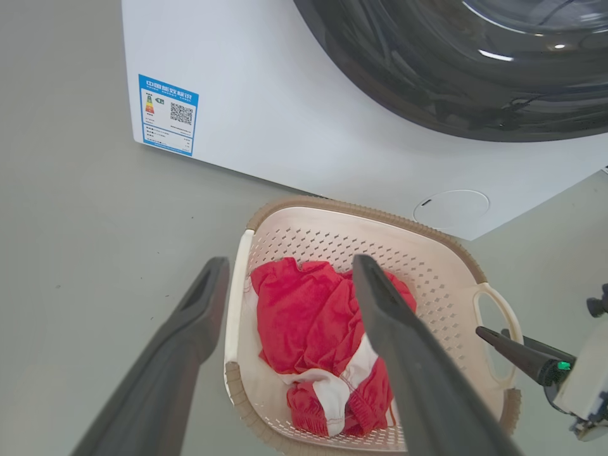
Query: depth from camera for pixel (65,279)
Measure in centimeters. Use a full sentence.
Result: The camera is separated from pixel (65,279) by 33.8 centimeters.
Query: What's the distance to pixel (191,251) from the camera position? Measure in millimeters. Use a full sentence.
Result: Relative to the camera, pixel (191,251) sits at a depth of 411 millimeters.
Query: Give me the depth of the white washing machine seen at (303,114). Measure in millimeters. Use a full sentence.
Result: The distance from the camera to the white washing machine seen at (303,114) is 386 millimeters.
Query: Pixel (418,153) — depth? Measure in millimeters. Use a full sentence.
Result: From where the picture was taken, pixel (418,153) is about 431 millimeters away.
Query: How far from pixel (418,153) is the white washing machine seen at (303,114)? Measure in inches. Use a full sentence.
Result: The direct distance between the white washing machine seen at (303,114) and pixel (418,153) works out to 6.5 inches.
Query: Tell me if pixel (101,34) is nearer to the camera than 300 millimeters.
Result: nope
